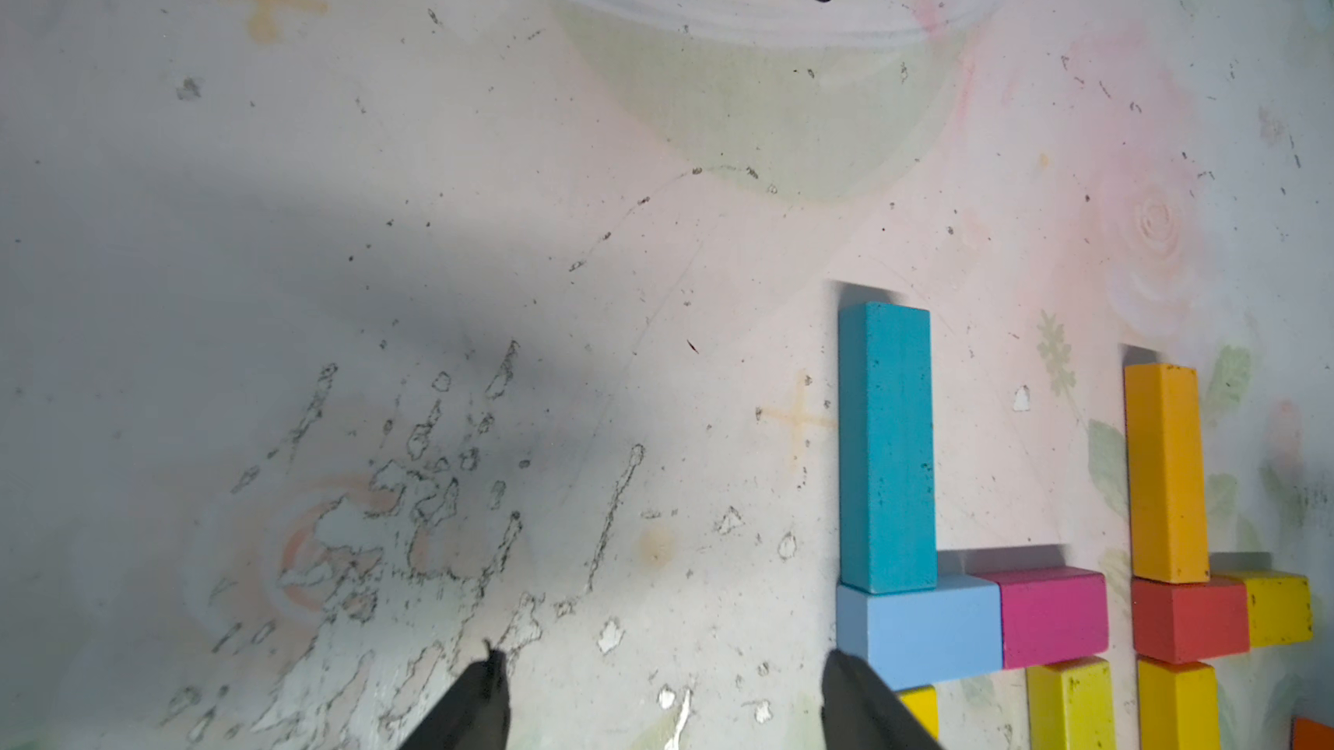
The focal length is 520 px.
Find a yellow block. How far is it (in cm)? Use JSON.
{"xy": [1072, 727], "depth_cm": 19.3}
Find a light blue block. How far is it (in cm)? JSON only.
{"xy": [886, 500], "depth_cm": 16.9}
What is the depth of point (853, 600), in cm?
16.9
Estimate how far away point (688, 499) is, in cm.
16.0
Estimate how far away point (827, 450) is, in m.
0.180
